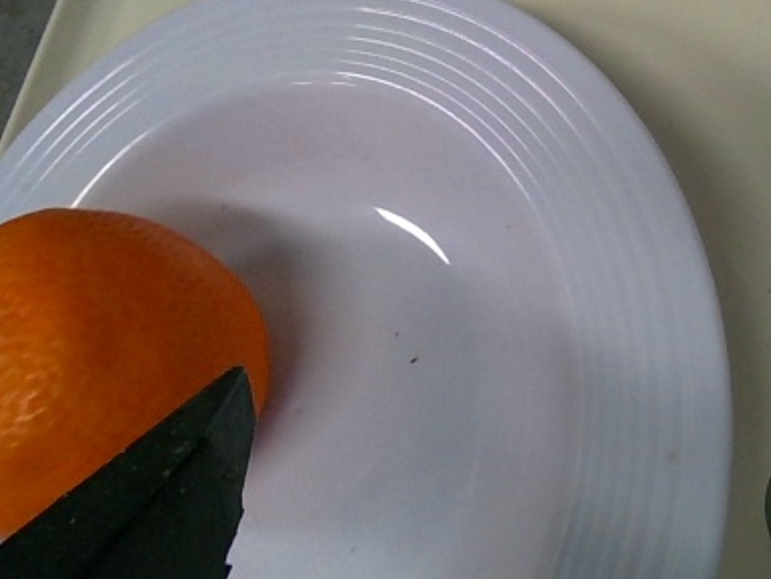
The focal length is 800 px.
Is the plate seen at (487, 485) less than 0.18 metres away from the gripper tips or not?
Yes
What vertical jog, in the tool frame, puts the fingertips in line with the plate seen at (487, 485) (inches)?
The TCP, moving up or down in the gripper frame to center on the plate seen at (487, 485), needs to go 2.4 inches down.
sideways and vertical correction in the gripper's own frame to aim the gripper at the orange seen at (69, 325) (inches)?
The gripper should go 3.5 inches to the left and 0.9 inches down.
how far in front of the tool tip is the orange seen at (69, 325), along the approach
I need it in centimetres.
4.1 centimetres or so.
